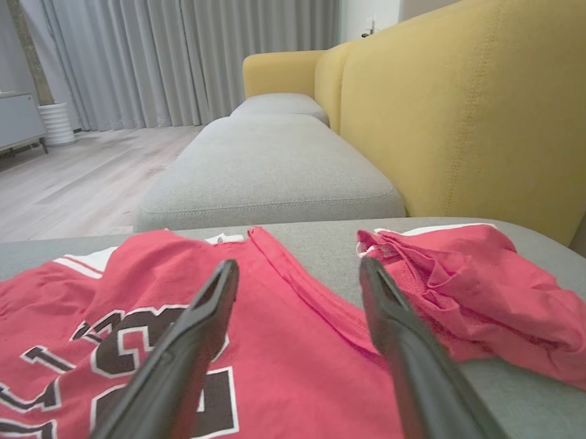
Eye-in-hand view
distance from camera to the grey curtains at (177,61) in centimetres? A rough figure will do. 327
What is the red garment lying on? The grey seat of the sofa
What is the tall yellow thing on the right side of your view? The backrest of a sofa
Would you say the wooden floor at (56,182) or point (25,373) is farther from the camera? wooden floor at (56,182)
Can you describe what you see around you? I'm looking along a sofa with grey seat cushions and a yellow backrest, with a red garment with black and white lettering spread out close to me. Behind it there are a pale wood-look floor and long grey curtains. My two gripper fingers are visible at the bottom of the view.
How far does the camera sit from point (30,119) in centimetres? A rough figure will do. 237
